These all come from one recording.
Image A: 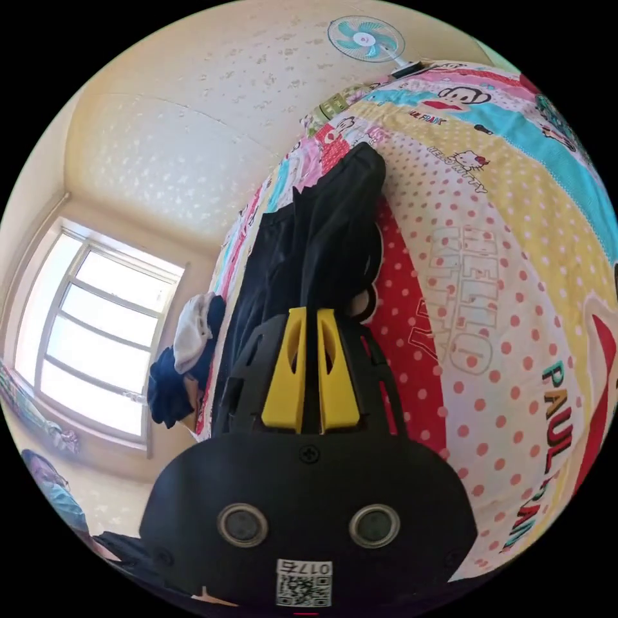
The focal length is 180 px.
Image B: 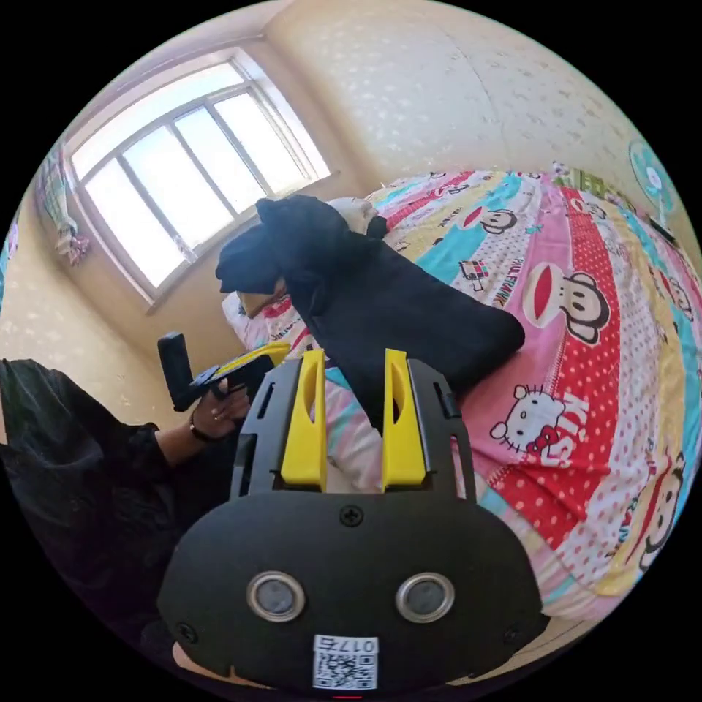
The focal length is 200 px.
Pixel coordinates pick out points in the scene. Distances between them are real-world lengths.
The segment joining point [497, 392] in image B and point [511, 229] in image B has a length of 51.1 centimetres.
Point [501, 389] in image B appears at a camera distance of 21.5 centimetres.
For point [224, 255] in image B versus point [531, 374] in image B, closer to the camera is point [531, 374] in image B.
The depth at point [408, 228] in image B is 61.0 centimetres.
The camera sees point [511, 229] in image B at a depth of 39.5 centimetres.
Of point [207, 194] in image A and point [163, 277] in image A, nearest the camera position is point [207, 194] in image A.
